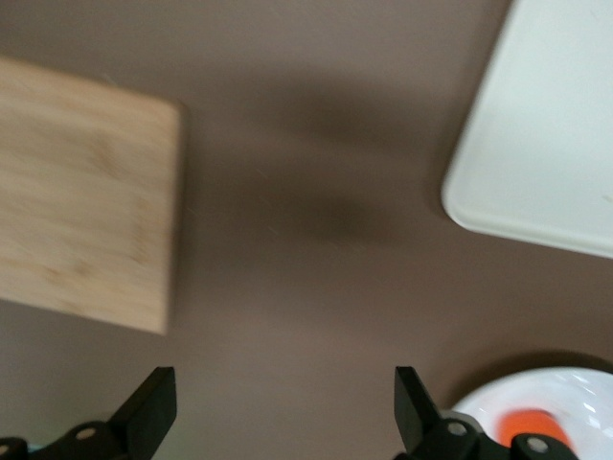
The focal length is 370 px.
(1) Determine whether the plate near (579, 388) is positioned at a distance of less than 200 millimetres from the camera.
Solution: No
(2) i need the depth for the spot at (135, 387)
Measure in mm.
Solution: 450
(3) What's the 3D distance the plate near (579, 388) to the spot at (183, 25)? Measure in mm.
Solution: 520
(4) Does the gap between the lens and the spot at (190, 406) exceed 200 millimetres?
Solution: Yes
(5) Looking at this photo, what's the depth of the spot at (183, 25)? Measure in mm.
Solution: 263
(6) what depth is the spot at (32, 136) at
Measure in mm.
Solution: 294
(7) Find the distance between the spot at (587, 131) and the camera. Measure in mm.
Solution: 281
(8) How much distance lies between the spot at (135, 387) and the spot at (190, 406), point to point? Measure in mm.
Solution: 70
